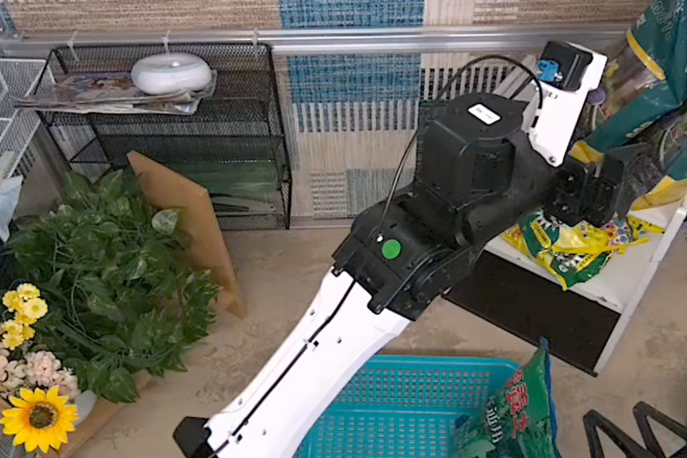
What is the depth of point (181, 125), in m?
1.094
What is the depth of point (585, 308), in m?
0.901
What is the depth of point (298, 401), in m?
0.486
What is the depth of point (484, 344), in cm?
105.5
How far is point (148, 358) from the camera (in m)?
0.877
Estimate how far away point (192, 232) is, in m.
0.951
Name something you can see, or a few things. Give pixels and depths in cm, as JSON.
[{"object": "small yellow flowers", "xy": [26, 303], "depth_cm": 71.2}, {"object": "white round device", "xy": [167, 72], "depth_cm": 88.2}, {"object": "green leafy artificial plant", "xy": [118, 290], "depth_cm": 78.8}, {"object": "magazine on rack", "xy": [110, 91], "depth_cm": 91.2}, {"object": "wooden board", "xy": [192, 203], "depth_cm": 87.6}, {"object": "black wire mesh rack", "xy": [232, 145], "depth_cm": 112.8}]
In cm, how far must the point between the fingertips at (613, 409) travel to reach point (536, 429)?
10.4
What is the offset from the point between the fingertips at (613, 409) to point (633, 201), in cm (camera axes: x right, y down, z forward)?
4.4, -22.0, 5.8
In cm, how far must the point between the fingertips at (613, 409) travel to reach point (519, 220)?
25.0
